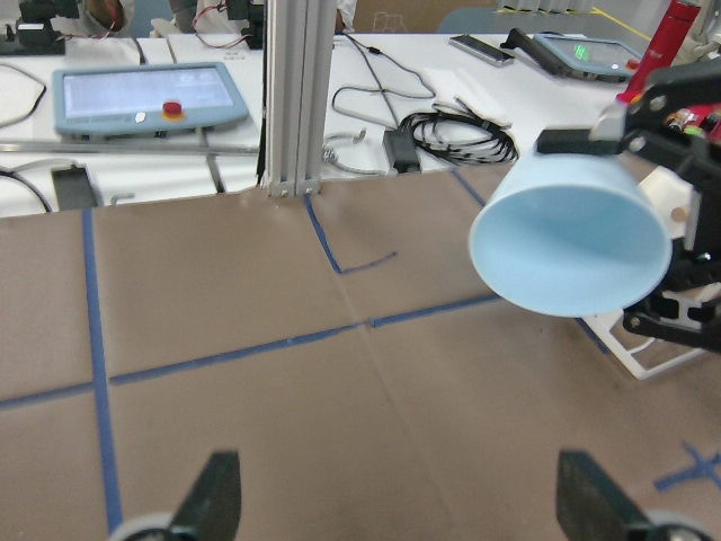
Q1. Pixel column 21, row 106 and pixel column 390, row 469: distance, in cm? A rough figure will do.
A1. ~76 cm

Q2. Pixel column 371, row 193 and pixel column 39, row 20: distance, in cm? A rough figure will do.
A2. ~75 cm

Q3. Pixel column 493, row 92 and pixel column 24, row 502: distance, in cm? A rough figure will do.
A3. ~104 cm

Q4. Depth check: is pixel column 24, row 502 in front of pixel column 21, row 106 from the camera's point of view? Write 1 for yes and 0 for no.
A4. 1

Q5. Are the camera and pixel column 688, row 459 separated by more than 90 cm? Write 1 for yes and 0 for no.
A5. 0

